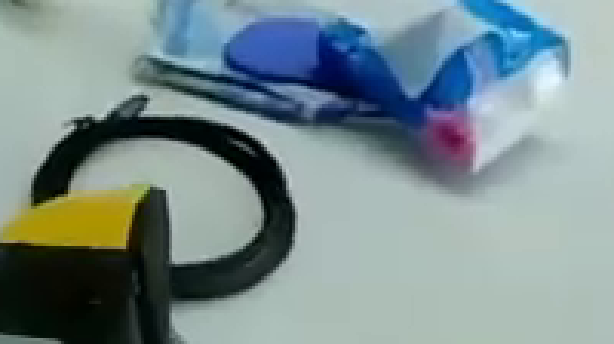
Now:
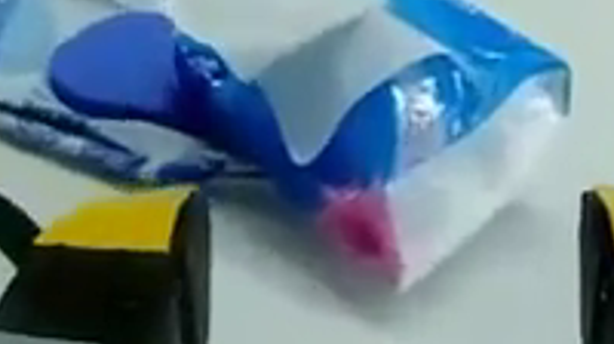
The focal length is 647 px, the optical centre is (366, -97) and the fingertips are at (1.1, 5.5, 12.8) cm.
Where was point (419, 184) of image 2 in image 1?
[486, 103]
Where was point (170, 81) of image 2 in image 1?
[315, 59]
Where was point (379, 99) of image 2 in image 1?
[459, 57]
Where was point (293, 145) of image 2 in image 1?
[407, 87]
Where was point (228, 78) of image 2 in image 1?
[358, 52]
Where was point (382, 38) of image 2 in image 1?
[457, 23]
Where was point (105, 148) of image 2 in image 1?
[277, 100]
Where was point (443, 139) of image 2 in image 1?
[497, 77]
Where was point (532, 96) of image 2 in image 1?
[547, 60]
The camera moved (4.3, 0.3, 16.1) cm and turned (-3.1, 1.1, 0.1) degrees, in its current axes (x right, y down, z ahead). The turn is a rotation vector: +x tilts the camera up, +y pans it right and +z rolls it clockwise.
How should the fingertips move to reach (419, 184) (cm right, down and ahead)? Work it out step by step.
Match in image 1: (486, 103)
Lens distortion: significant, but it mostly cancels in the depth
With the camera's turn undone = (486, 103) rotated by (3.1, -1.1, -0.1) degrees = (472, 64)
Parallax in y = 64 - 184 = -120 px
Pixels from centre = 64 - (-97) = 161 px
Depth = (focal length * move down - pixels from centre * move ahead) / parallax = (647 * 0.3 - 161 * 16.1) / (-120) = (194.1 - 2592.1) / (-120) = -2398 / (-120) = 20.0 cm
Right of the camera: about 1.8 cm
Down from the camera: about 9.3 cm
Offset = (right, down, depth) - fingertips = (1.8, 9.3, 20.0) - (1.1, 5.5, 12.8) = (0.7, 3.8, 7.2) cm
Between the fingers? no
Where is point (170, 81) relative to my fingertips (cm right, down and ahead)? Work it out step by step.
Match in image 1: (315, 59)
Lens distortion: too large to triangulate
Depth: about 27.7 cm
Right of the camera: about -8.9 cm
Down from the camera: about 8.1 cm
Offset = (right, down, depth) - fingertips = (-8.9, 8.1, 27.7) - (1.1, 5.5, 12.8) = (-10.0, 2.6, 14.9) cm
Between the fingers? no
